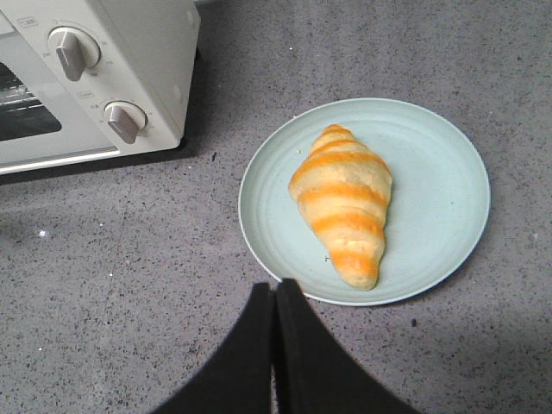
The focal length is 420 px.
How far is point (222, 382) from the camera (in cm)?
6.9
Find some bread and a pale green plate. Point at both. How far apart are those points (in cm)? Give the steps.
Bread: at (340, 187), depth ≈ 32.6 cm
Pale green plate: at (437, 213), depth ≈ 34.3 cm
Difference across the image ≈ 8.4 cm
Depth difference = 34.3 - 32.6 = 1.7 cm
Straight-line distance = √(difference across the image² + depth difference²) = √(8.4² + 1.7²) = 8.6 cm
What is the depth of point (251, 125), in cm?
45.1
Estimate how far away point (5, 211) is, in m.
0.46
